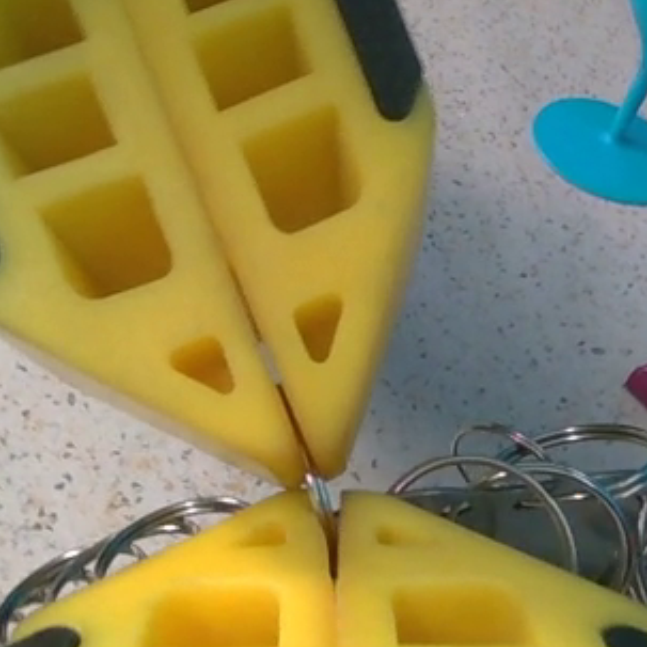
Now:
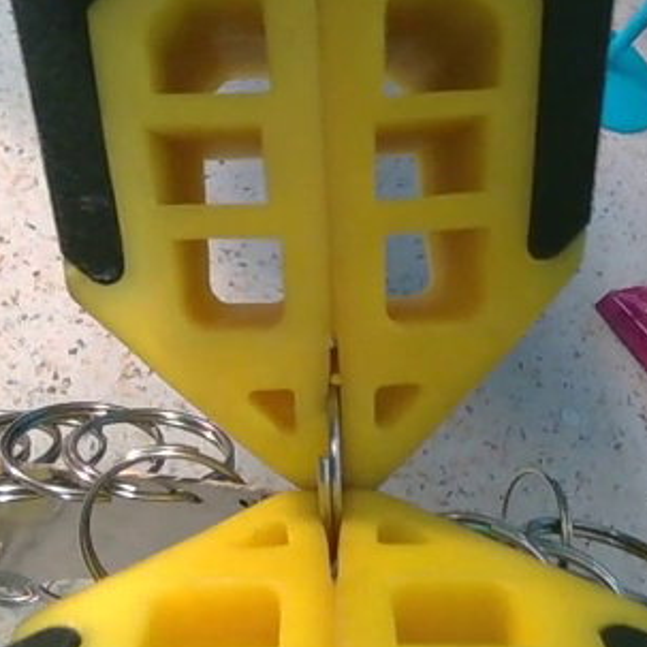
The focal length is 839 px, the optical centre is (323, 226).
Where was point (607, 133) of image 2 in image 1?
[623, 207]
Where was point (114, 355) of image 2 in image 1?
[101, 486]
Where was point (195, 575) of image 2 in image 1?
on the gripper
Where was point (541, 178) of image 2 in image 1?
moved
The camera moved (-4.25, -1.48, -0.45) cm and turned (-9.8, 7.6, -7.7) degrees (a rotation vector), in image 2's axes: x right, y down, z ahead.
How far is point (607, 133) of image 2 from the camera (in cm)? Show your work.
Match in image 1: (623, 207)
Lens distortion: small
Without the rotation = (623, 207) rotated by (9.8, -7.6, 7.7) degrees = (515, 98)
Disparity in x = 515 - 607 = -92 px
Pixels from centre = 515 - 323 = 192 px
Depth = (focal length * move right - pixels from centre * move ahead) / disparity = (839 * (-4.25) - 192 * (-0.45)) / (-92) = (-3565.75 - (-86.4)) / (-92) = -3479.35 / (-92) = 37.8 cm
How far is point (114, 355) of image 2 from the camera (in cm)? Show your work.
Match in image 1: (101, 486)
Lens distortion: small
Without the rotation = (101, 486) rotated by (9.8, -7.6, 7.7) degrees = (-37, 304)
Disparity in x = -37 - 114 = -151 px
Pixels from centre = -37 - 323 = -360 px
Depth = (focal length * move right - pixels from centre * move ahead) / disparity = (839 * (-4.25) - (-360) * (-0.45)) / (-151) = (-3565.75 - 162) / (-151) = -3727.75 / (-151) = 24.7 cm
